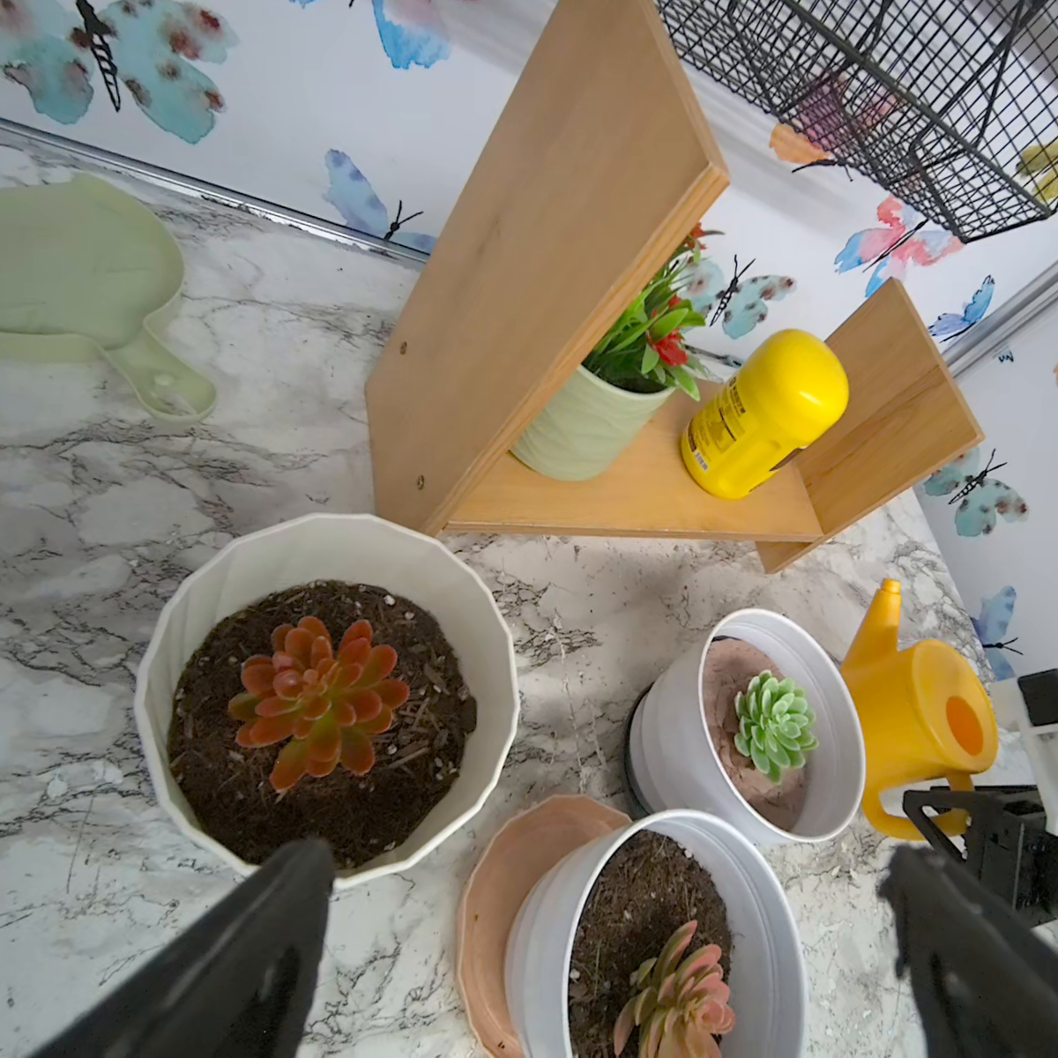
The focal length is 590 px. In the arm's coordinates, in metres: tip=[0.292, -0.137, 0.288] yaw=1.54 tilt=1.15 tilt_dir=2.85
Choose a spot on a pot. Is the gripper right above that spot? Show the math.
Pot: at (362, 548)
Spot straight below the gripper: (326, 946)
Gap right in the image ≈ -0.037 m, after correcting for the viewing angle (in raw pixels, the point is right of the landing spot)
Gap up in the image ≈ 0.143 m
Image right, in the arm's axes = (cos(yaw), sin(yaw)) = (cos(1.54), sin(1.54)) = (0.031, 1.000)
Image up, in the arm's axes = (-sin(yaw), cos(yaw)) = (-1.000, 0.031)
Move = gap right · image right + gap up · image up = -0.037 · (0.031, 1.000) + 0.143 · (-1.000, 0.031) = (-0.144, -0.033) m
Goal = tip + move = (0.292, -0.137) + (-0.144, -0.033) = (0.148, -0.170) m
Length of the move = √((-0.144)² + (-0.033)²) = 0.148 m
Lined up (within 0.02 m)? 0.148 ≥ 0.02, so no
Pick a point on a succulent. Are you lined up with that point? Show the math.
Succulent: at (321, 699)
Spot straight below the gripper: (326, 946)
Gap right in the image ≈ -0.038 m
Gap up in the image ≈ 0.073 m
Image right, in the arm's axes = (cos(yaw), sin(yaw)) = (cos(1.54), sin(1.54)) = (0.031, 1.000)
Image up, in the arm's axes = (-sin(yaw), cos(yaw)) = (-1.000, 0.031)
Move = gap right · image right + gap up · image up = -0.038 · (0.031, 1.000) + 0.073 · (-1.000, 0.031) = (-0.074, -0.036) m
Goal = tip + move = (0.292, -0.137) + (-0.074, -0.036) = (0.218, -0.173) m
Length of the move = √((-0.074)² + (-0.036)²) = 0.082 m
Lined up (within 0.02 m)? 0.082 ≥ 0.02, so no
